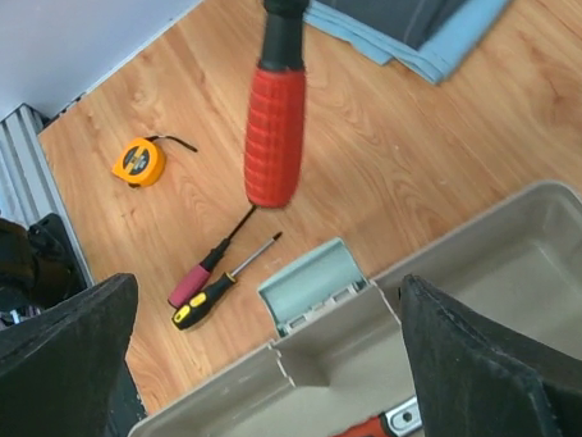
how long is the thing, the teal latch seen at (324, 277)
8.5 centimeters.
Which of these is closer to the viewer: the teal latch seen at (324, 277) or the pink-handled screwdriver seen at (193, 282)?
The teal latch.
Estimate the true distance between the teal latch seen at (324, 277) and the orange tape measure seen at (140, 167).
32.1 centimeters.
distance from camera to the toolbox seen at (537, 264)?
45.8 centimeters.
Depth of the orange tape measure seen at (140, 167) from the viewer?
63.2 centimeters.
